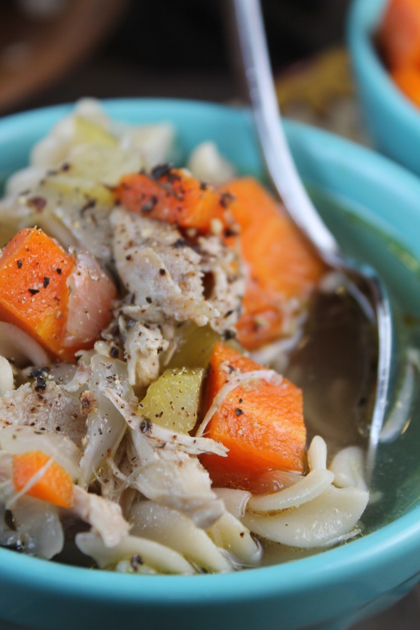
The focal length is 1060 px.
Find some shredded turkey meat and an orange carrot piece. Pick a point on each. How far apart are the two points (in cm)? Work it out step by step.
Shredded turkey meat: at (164, 271), depth ≈ 22.2 cm
Orange carrot piece: at (269, 261), depth ≈ 27.2 cm
Offset in the image plane ≈ 2.5 cm
Depth offset = 27.2 − 22.2 = 5.0 cm
Distance = √(offset in the image plane² + depth offset²) = √(2.5² + 5.0²) = 5.6 cm
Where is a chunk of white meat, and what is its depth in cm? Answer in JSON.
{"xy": [171, 467], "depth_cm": 19.8}
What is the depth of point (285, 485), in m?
0.214
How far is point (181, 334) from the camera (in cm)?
22.4
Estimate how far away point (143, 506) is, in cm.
20.2
